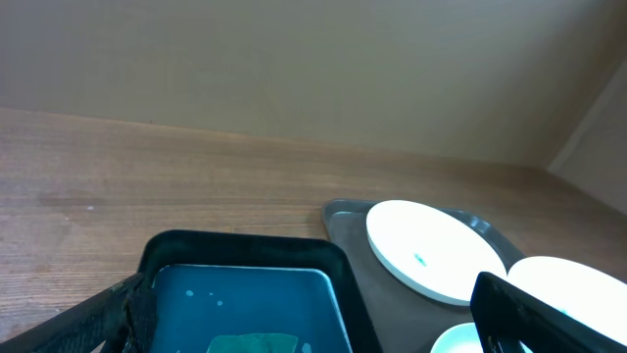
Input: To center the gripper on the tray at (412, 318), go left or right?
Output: right
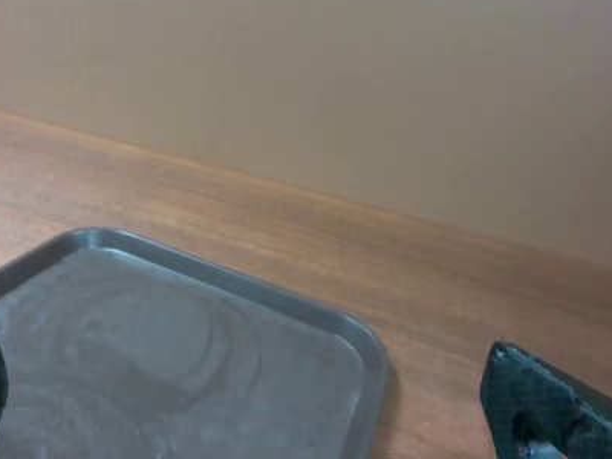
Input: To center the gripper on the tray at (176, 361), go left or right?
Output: left
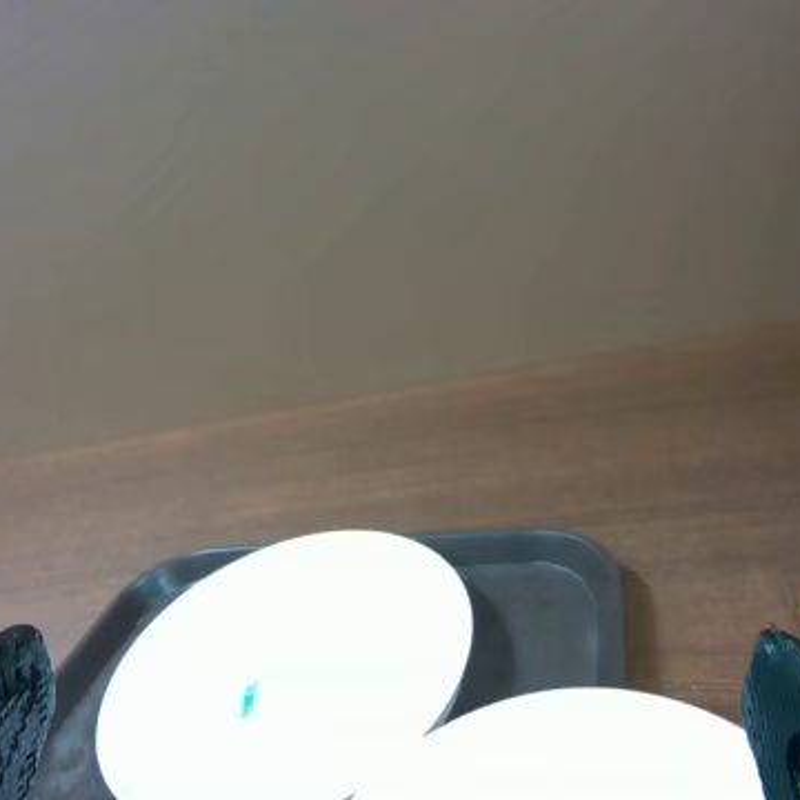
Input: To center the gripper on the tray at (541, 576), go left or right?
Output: right
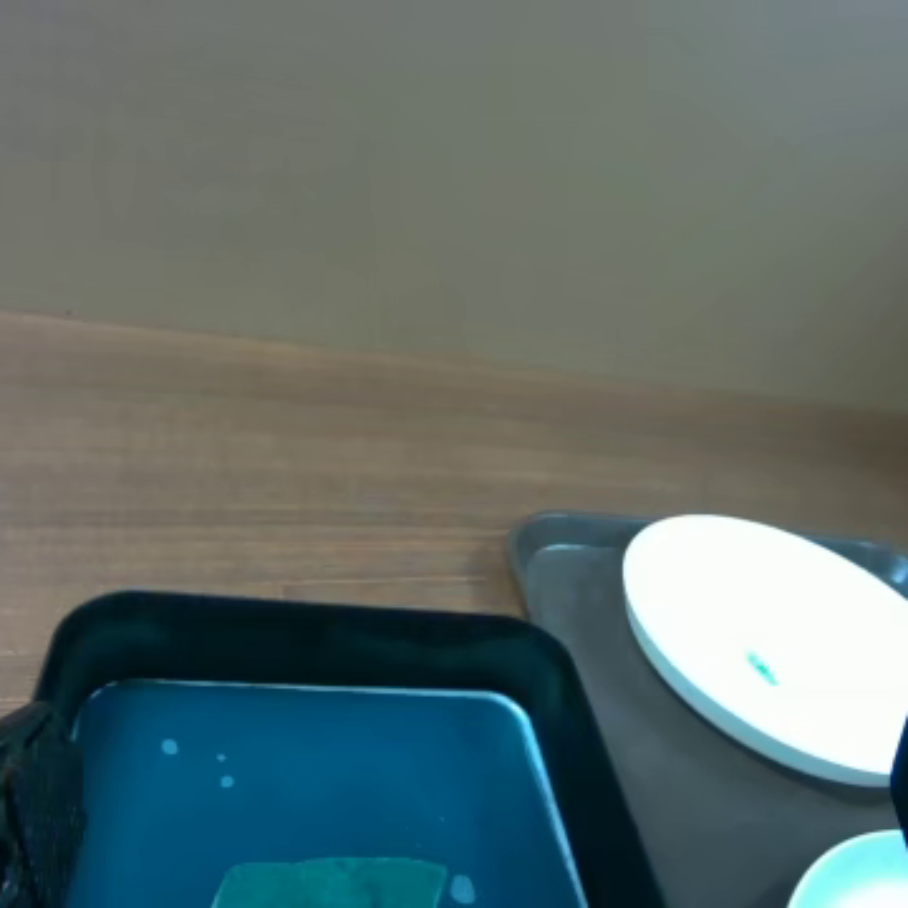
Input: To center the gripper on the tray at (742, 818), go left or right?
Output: right
